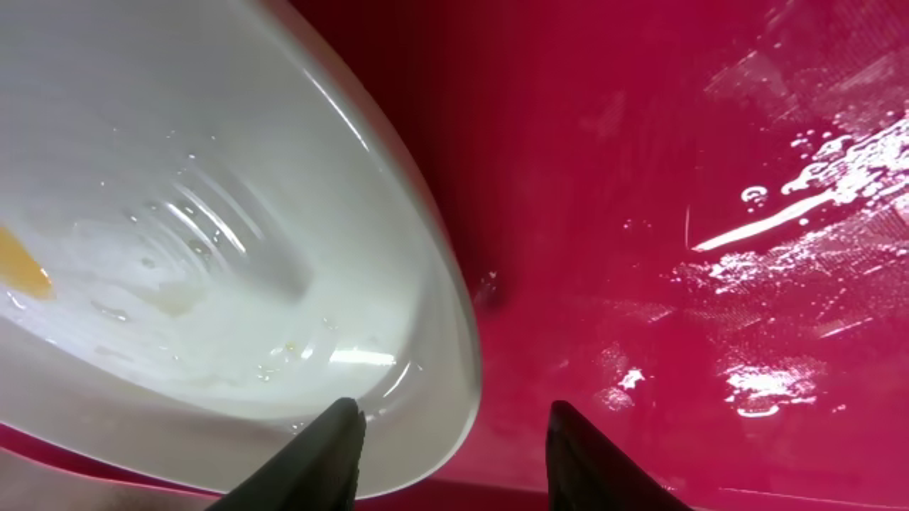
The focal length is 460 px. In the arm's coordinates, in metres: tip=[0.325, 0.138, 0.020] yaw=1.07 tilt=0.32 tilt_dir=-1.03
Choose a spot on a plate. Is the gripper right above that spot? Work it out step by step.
Plate: pixel (213, 256)
Going straight down, the gripper lands at: (461, 361)
Error right in the image ~ -0.059 m
Error up in the image ~ 0.018 m
Image right, in the arm's axes = (cos(yaw), sin(yaw)) = (cos(1.07), sin(1.07)) = (0.480, 0.877)
Image up, in the arm's axes = (-sin(yaw), cos(yaw)) = (-0.877, 0.480)
Move = error right * image right + error up * image up = -0.059 * (0.480, 0.877) + 0.018 * (-0.877, 0.480) = (-0.044, -0.043) m
New position = tip + move = (0.325, 0.138) + (-0.044, -0.043) = (0.281, 0.095) m
Length of the move = sqrt((-0.044)**2 + (-0.043)**2) = 0.062 m
Lined up (within 0.02 m)? 0.062 >= 0.02, so no
